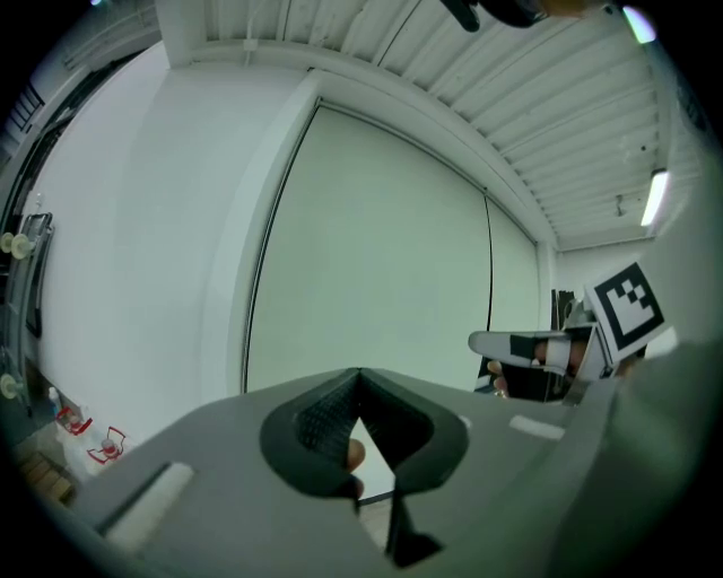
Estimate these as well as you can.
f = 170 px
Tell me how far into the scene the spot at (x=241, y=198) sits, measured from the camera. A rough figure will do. 45 cm
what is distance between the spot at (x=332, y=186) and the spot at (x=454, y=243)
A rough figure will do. 86 cm
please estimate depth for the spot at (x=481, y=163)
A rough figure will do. 112 cm
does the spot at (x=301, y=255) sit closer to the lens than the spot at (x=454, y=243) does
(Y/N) Y
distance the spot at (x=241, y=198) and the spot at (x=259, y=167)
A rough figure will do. 14 cm
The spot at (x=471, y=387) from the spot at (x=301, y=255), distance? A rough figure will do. 146 cm
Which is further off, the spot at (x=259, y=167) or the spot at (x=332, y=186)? the spot at (x=332, y=186)
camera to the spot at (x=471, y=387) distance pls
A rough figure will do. 105 cm
